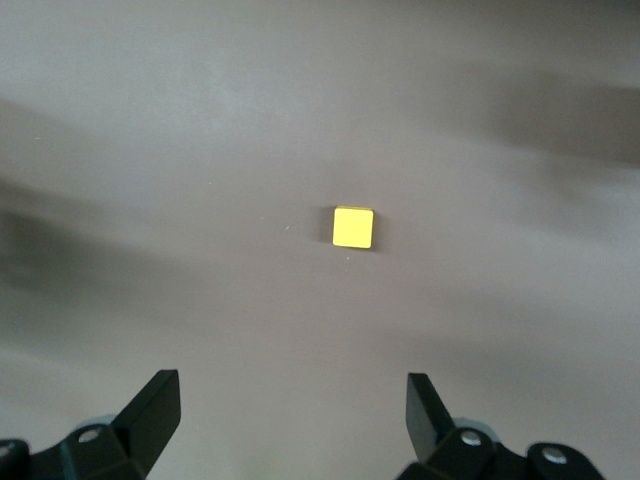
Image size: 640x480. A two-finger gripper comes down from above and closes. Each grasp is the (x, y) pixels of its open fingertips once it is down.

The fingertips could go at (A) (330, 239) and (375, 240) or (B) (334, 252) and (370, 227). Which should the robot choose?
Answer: A

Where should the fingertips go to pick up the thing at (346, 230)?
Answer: [[328, 223], [378, 226]]

